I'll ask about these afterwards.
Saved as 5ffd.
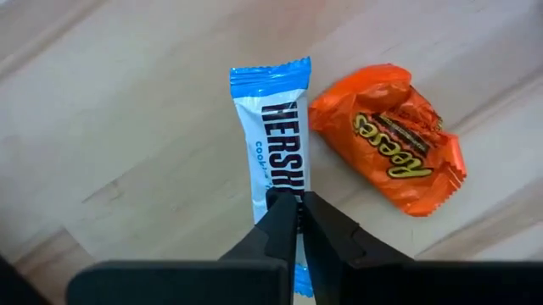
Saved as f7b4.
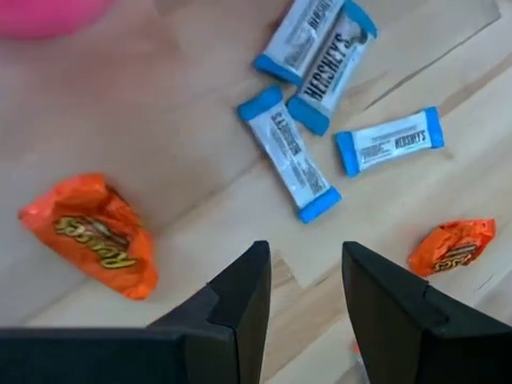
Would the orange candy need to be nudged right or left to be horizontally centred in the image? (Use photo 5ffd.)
Left
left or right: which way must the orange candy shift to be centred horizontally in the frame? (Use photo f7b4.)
Right
